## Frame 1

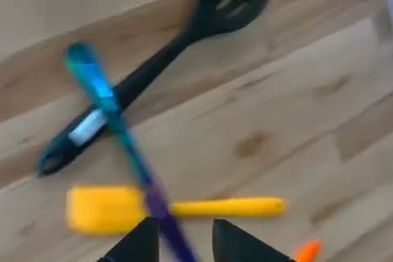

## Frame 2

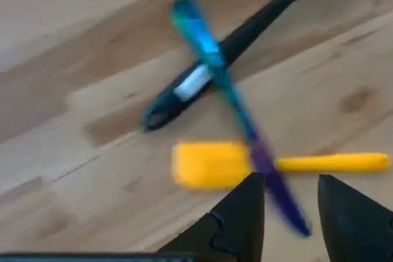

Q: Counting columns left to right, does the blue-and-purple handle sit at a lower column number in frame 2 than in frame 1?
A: no
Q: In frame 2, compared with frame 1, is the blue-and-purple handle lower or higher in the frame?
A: higher
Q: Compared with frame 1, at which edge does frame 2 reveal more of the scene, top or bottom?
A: bottom
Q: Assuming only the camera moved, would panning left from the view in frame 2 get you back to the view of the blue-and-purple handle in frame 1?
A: no
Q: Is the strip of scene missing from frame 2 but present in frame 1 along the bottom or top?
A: top
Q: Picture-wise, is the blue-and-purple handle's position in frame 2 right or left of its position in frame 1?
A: right
